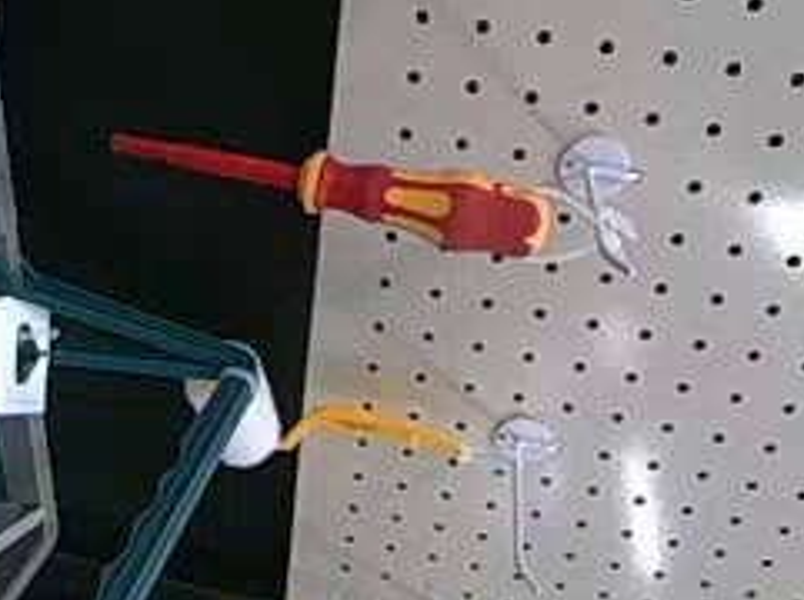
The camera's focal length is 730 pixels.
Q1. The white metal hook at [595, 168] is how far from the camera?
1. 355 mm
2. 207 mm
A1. 1

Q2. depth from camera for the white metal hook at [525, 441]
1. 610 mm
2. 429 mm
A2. 2

